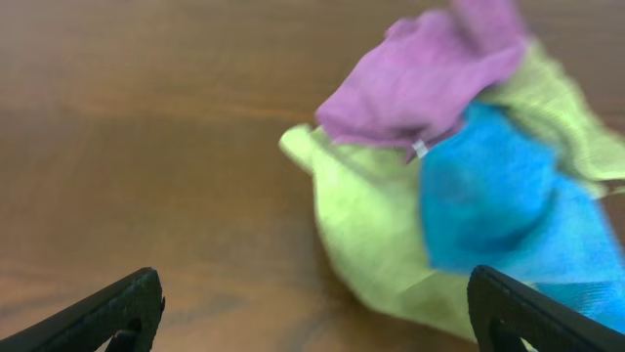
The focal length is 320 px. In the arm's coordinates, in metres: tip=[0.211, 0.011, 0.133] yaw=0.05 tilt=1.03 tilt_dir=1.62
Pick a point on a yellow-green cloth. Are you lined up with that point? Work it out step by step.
Yellow-green cloth: pixel (541, 98)
Where the gripper would land if lowered straight down: (308, 346)
Error right in the picture ≈ 0.167 m
Error up in the picture ≈ 0.151 m
Picture right, in the arm's axes = (cos(yaw), sin(yaw)) = (cos(0.05), sin(0.05)) = (0.999, 0.050)
Picture up, in the arm's axes = (-sin(yaw), cos(yaw)) = (-0.050, 0.999)
Move = error right × picture right + error up × picture up = 0.167 × (0.999, 0.050) + 0.151 × (-0.050, 0.999) = (0.159, 0.159) m
Goal = tip + move = (0.211, 0.011) + (0.159, 0.159) = (0.370, 0.170) m
Length of the move = √(0.159² + 0.159²) = 0.225 m
Lined up (within 0.02 m)? 0.225 ≥ 0.02, so no
